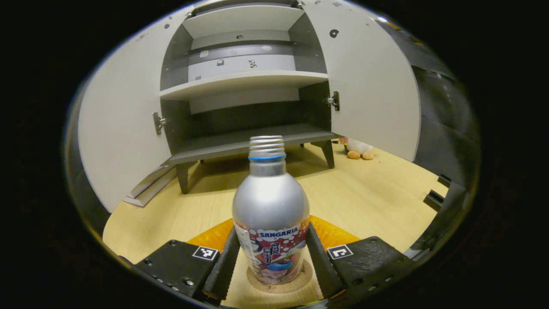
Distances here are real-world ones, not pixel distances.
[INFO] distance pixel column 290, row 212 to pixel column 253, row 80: 340 millimetres
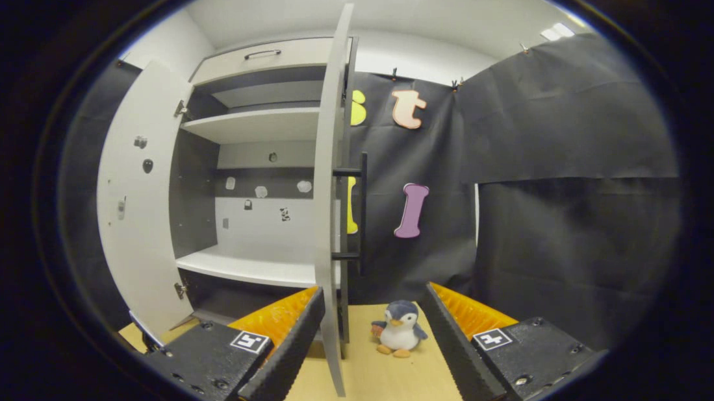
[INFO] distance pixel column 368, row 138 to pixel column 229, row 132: 643 millimetres
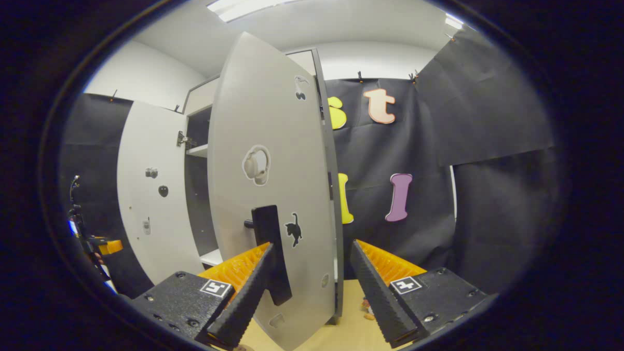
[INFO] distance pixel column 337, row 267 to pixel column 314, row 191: 247 millimetres
